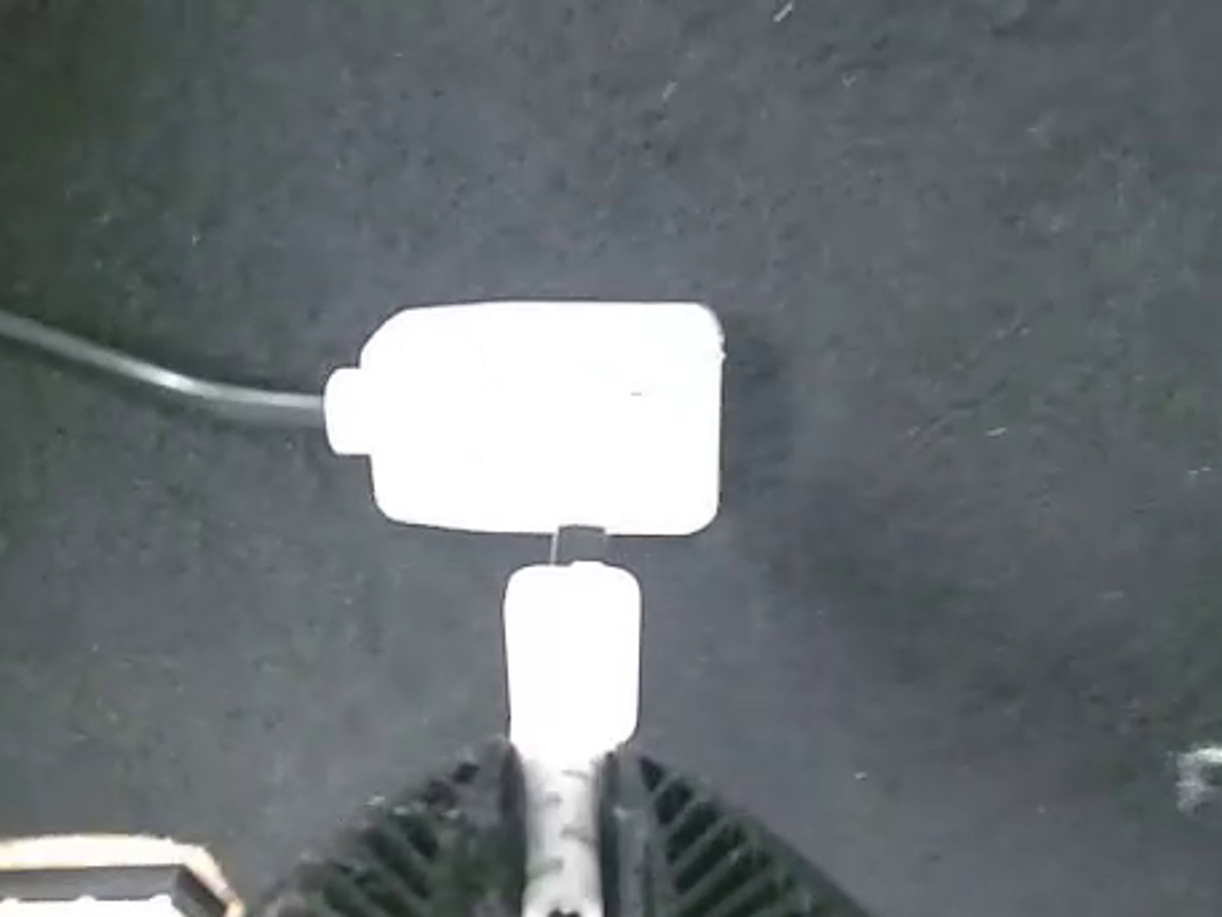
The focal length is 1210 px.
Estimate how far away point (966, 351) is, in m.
0.18
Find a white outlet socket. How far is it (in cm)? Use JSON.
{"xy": [544, 418], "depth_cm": 16.7}
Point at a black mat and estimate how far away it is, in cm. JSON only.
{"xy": [1127, 322], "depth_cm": 17.5}
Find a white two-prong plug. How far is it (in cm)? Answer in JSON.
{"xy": [570, 659], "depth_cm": 12.9}
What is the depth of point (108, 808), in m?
0.22
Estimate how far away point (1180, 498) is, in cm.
18.7
